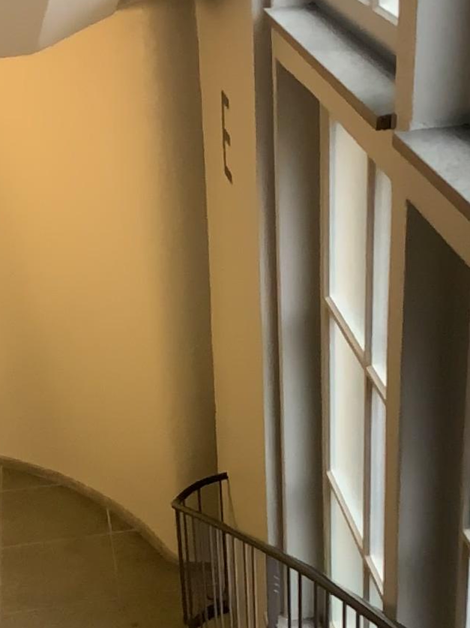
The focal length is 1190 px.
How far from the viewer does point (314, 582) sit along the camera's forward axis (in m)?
4.08

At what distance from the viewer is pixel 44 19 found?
462 centimetres

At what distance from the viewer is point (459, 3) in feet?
9.39

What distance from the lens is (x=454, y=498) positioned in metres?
3.34

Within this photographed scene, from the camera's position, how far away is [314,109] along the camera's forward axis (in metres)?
4.49

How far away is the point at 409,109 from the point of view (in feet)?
9.75

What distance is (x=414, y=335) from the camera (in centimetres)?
330

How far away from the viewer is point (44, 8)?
4.53m

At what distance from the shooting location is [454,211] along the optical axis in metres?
2.60
